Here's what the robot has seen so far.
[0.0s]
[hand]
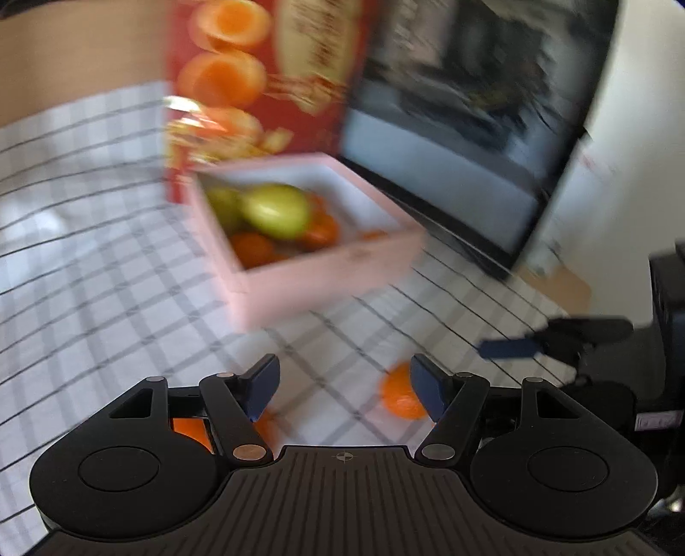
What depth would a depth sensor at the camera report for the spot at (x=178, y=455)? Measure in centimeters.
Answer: 5.4
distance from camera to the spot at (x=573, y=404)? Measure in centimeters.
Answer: 6.9
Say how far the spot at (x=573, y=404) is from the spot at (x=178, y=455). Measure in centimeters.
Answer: 10.1
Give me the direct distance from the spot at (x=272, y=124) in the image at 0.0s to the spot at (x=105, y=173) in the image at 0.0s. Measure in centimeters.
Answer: 21.9
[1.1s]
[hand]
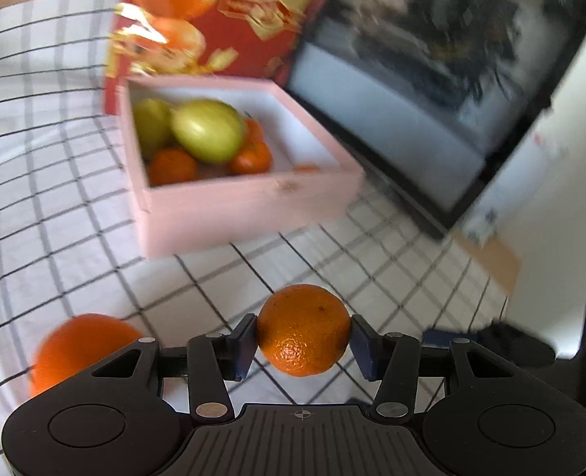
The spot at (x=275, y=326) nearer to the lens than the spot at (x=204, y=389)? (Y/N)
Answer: N
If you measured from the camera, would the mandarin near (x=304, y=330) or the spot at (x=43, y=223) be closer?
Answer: mandarin near (x=304, y=330)
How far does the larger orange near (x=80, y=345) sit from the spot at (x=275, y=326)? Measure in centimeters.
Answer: 8.7
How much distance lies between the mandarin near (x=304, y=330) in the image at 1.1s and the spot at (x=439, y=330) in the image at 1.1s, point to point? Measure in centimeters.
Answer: 18.1
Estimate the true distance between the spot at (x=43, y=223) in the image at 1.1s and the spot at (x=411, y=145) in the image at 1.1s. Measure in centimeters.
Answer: 39.8
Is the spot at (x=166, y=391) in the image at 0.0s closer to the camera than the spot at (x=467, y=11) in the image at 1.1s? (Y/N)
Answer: Y
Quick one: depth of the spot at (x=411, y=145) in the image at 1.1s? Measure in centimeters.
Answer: 34.7
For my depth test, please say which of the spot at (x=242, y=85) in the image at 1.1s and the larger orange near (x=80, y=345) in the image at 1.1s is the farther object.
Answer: spot at (x=242, y=85) in the image at 1.1s
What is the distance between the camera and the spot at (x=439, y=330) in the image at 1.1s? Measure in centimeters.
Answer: 23.8
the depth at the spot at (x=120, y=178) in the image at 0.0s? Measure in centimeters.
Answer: 30.9
